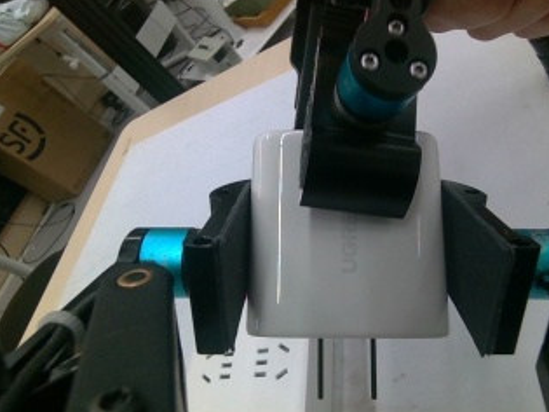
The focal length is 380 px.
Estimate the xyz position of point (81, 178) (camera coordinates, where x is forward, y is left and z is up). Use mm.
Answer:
(2466, 1192, 169)

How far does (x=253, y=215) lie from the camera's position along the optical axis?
0.319 feet

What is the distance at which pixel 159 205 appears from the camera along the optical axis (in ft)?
1.435

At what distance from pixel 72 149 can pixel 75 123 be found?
18.1cm

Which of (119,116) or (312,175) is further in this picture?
(119,116)

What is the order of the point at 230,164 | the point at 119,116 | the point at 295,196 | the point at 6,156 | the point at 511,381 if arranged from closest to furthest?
the point at 295,196 → the point at 511,381 → the point at 230,164 → the point at 6,156 → the point at 119,116

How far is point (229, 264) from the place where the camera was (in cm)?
7.9

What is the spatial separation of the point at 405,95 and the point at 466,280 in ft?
0.142

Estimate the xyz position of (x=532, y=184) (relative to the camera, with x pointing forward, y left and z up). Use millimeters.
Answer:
(208, -152, 13)

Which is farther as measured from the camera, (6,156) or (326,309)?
(6,156)

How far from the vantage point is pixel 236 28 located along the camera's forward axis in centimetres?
214.7

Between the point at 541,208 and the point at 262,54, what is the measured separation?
1.388ft

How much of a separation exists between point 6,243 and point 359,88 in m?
2.697

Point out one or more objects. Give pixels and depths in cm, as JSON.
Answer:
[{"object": "charger", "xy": [345, 259], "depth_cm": 9.0}]

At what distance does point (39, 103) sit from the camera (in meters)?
2.359

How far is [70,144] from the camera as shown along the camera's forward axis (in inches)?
96.85

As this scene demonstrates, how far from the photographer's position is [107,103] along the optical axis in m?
2.888

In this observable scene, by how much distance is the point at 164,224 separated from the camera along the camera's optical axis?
40.9 cm
